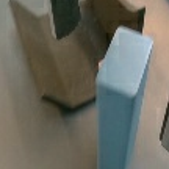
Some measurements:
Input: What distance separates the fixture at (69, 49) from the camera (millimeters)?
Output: Around 296 mm.
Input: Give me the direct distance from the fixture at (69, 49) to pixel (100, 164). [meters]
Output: About 0.124 m.
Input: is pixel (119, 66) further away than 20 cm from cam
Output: No.
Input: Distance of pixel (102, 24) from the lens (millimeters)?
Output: About 312 mm from the camera.
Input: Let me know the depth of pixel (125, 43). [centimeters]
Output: Depth: 16.3 cm.
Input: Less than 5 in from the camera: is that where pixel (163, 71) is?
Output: No.
